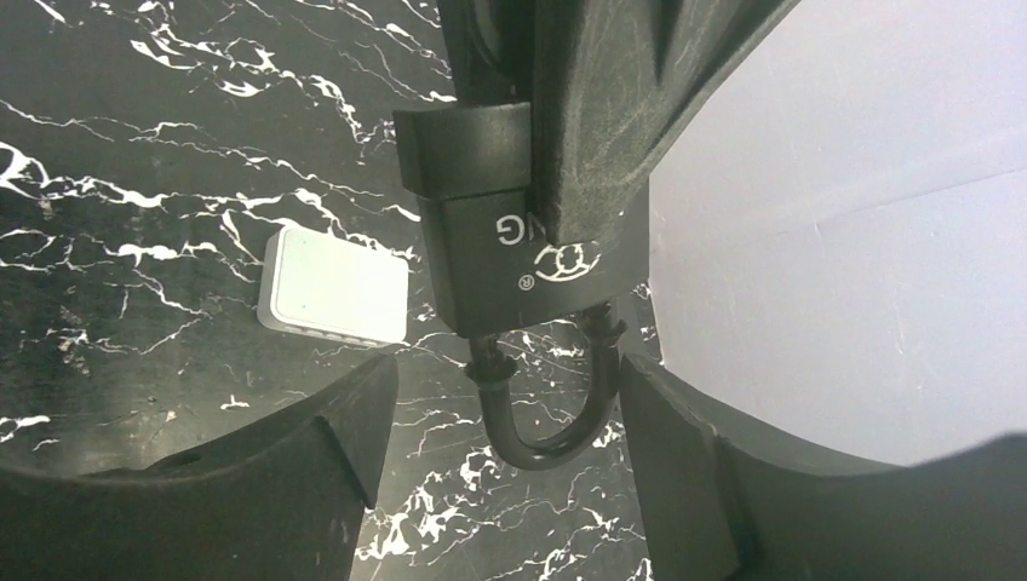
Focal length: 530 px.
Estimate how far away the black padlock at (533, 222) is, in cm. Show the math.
Actual size ≈ 4.6 cm
Edge pixels: (506, 104), (556, 317)
Size in pixels = √((556 - 506)² + (317 - 104)²) = 219 px
Depth = focal length × actual size / size in pixels = 530 × 4.6 / 219 = 11.1 cm
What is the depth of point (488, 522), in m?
0.44
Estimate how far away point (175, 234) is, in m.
0.32
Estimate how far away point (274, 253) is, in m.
0.35
